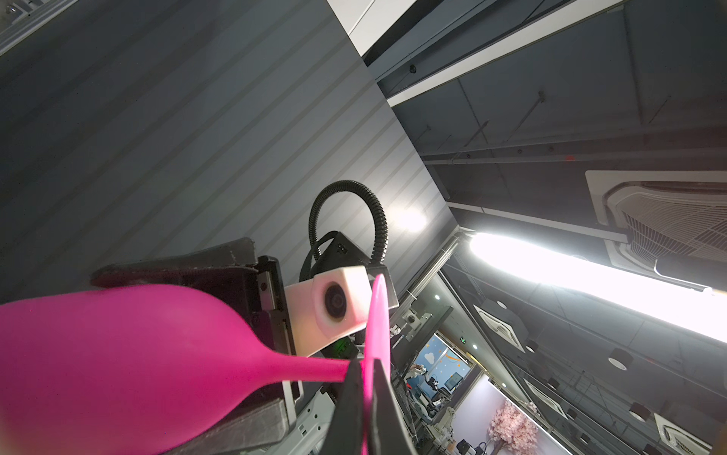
Prompt: Can you see whether point (x=638, y=135) or point (x=219, y=166) is farther from the camera? Format: JSON
Response: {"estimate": "point (x=638, y=135)"}

Prompt: does point (x=420, y=267) sit closer to the lens than point (x=199, y=134) does
Format: JSON
Response: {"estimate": false}

Prompt: How far does point (x=302, y=26) lie from the point of view of this shot, in cm? Roughly is fine. Format: JSON
Response: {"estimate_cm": 62}

